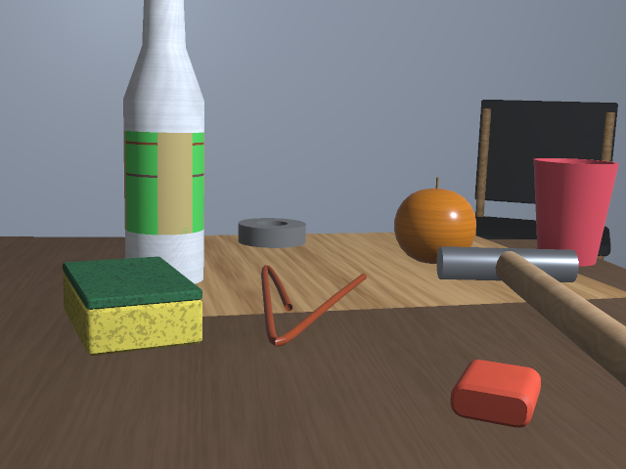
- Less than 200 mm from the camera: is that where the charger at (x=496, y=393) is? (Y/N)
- N
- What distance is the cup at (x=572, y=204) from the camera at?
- 663 mm
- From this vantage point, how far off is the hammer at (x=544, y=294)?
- 483 mm
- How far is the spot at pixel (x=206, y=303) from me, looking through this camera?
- 511 mm
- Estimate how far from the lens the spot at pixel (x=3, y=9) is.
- 2534 mm
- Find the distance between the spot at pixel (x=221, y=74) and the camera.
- 2883 mm
